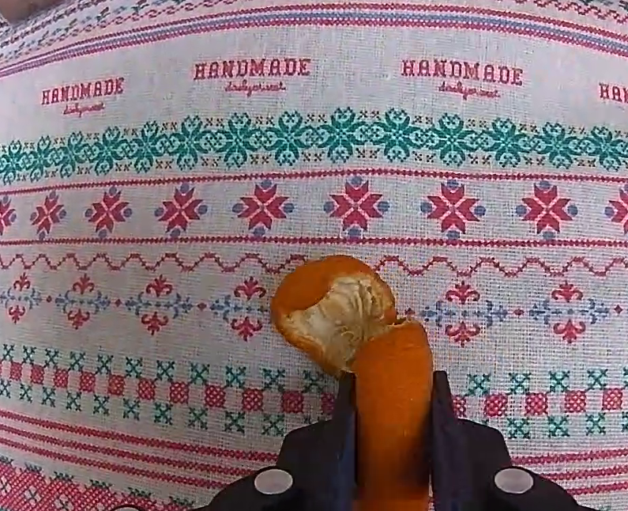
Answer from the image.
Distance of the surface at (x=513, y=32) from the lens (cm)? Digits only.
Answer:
14.7
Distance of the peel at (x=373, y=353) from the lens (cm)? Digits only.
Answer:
11.0
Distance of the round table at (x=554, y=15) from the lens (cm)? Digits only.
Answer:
14.4
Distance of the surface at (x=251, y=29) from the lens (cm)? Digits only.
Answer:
16.2
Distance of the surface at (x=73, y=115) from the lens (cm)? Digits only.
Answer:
16.9
